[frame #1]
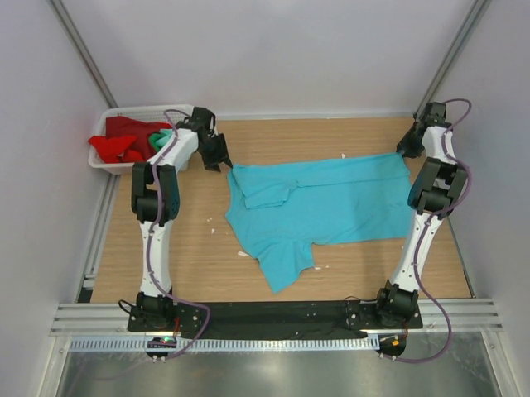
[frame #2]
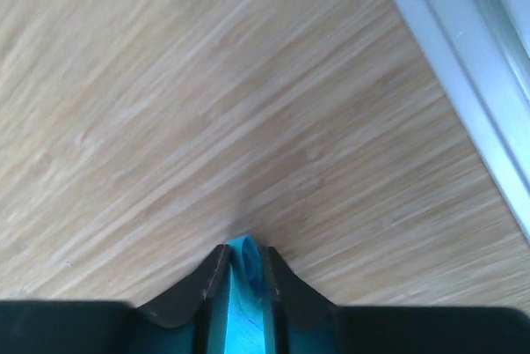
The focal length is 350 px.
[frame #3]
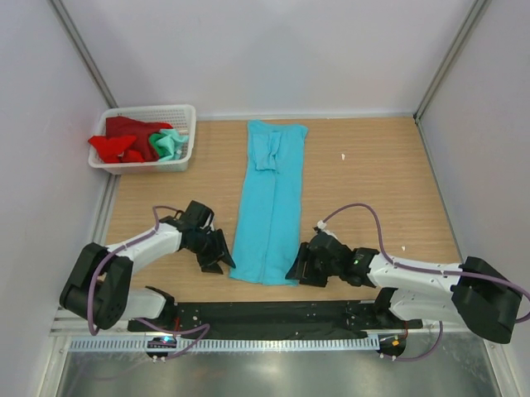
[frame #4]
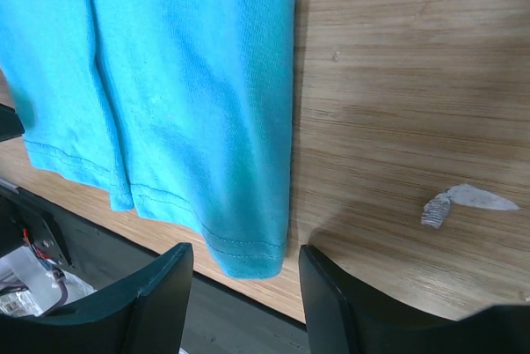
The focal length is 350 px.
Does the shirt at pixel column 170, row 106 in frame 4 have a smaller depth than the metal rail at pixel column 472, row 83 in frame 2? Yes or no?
No
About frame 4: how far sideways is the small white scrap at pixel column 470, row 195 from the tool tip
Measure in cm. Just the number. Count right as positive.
+6.6
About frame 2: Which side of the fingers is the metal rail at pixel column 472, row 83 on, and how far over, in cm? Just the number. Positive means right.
+7.6
